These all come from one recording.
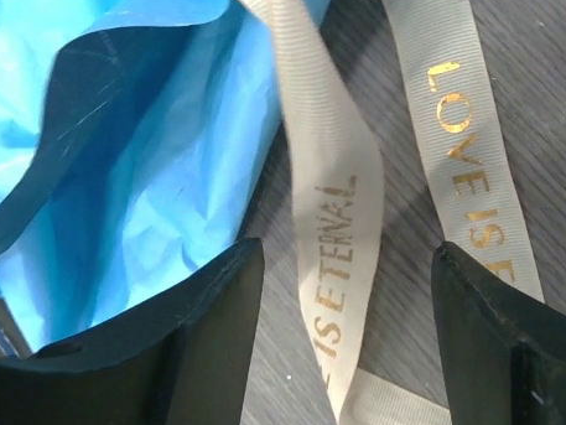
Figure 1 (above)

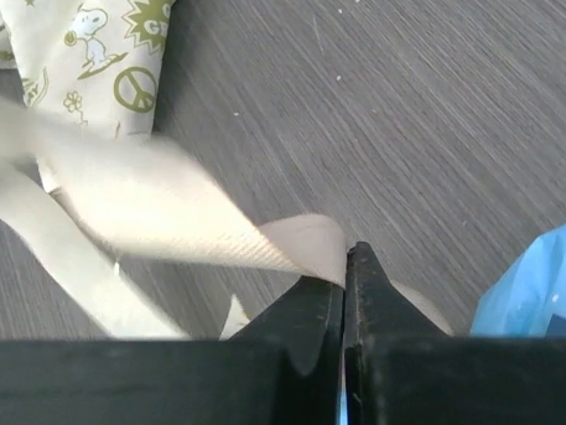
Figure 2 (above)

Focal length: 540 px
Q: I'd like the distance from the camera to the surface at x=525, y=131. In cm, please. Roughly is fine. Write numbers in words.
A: twenty-nine centimetres
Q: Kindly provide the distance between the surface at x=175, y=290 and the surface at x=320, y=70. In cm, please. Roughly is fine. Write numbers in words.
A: seventeen centimetres
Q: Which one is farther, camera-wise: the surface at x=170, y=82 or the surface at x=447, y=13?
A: the surface at x=170, y=82
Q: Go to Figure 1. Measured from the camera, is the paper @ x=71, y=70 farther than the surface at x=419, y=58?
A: no
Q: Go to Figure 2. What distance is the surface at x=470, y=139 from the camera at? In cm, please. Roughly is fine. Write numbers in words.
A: thirty centimetres
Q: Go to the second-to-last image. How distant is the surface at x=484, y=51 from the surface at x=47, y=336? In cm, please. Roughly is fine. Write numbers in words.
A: eighteen centimetres
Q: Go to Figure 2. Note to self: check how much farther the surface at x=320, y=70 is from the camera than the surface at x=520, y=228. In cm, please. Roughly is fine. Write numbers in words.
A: eight centimetres
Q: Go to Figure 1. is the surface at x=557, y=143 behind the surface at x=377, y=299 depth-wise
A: no
